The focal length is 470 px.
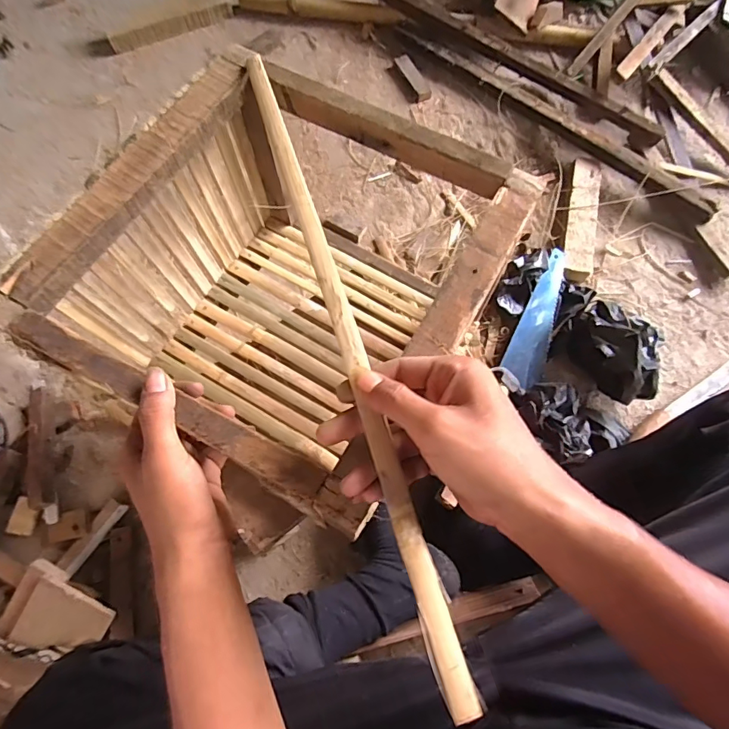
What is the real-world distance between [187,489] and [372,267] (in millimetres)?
403

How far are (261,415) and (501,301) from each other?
0.49 m

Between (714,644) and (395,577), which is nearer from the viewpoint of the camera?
(714,644)

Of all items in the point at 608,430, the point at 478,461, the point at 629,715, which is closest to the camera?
the point at 478,461

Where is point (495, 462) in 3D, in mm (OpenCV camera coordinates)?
(68, 51, 241)

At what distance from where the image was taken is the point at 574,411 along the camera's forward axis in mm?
713

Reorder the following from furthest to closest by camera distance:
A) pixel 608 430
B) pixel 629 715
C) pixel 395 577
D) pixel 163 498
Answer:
pixel 608 430 → pixel 395 577 → pixel 629 715 → pixel 163 498

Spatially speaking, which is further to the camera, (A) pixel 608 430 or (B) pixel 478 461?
(A) pixel 608 430

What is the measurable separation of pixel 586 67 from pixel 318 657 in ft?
3.85

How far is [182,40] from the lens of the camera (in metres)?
1.05

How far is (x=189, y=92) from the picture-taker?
415 mm

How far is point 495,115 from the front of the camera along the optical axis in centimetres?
95.9

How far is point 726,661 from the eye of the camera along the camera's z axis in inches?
10.04

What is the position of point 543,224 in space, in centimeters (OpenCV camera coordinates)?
(34.5, -26.8, 89.6)

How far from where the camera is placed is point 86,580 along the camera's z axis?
734mm

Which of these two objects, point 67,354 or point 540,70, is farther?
point 540,70

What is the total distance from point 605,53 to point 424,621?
1.16 m

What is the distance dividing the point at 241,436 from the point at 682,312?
88.5 centimetres

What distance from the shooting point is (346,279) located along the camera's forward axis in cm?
61.3

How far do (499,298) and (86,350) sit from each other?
26.28 inches

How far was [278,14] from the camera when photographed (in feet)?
3.39

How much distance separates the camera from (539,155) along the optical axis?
974mm

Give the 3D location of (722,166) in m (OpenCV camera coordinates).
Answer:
(0.736, -0.406, 0.953)
